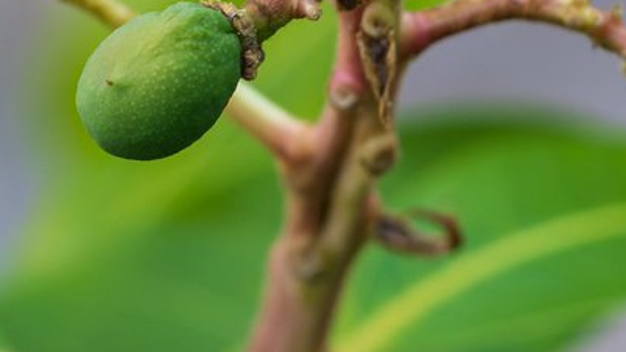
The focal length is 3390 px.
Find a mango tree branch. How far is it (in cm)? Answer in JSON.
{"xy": [329, 158], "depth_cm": 26.1}
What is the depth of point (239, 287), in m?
0.361
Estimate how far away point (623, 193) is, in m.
0.339
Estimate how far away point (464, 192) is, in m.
0.338
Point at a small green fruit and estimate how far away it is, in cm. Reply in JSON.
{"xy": [159, 81], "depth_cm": 23.6}
